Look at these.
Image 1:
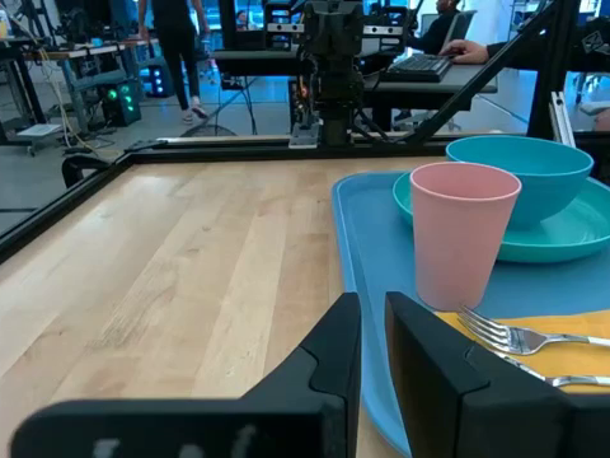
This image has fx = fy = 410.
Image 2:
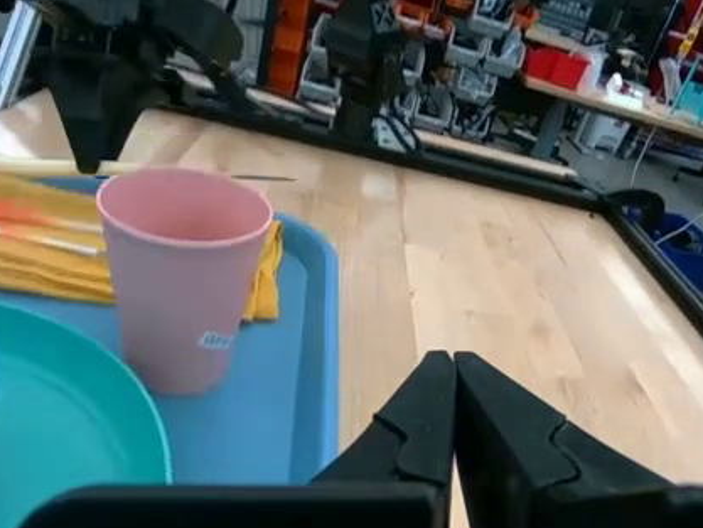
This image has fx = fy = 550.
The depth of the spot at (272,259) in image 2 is 42 centimeters.
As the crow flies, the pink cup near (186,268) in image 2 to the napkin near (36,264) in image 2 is 17 centimeters.
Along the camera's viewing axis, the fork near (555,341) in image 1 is 30 centimeters out.
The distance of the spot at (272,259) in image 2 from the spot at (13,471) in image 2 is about 22 centimeters.
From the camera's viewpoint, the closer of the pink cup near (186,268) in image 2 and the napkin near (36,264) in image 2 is the pink cup.
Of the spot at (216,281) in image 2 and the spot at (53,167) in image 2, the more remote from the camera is the spot at (53,167) in image 2.
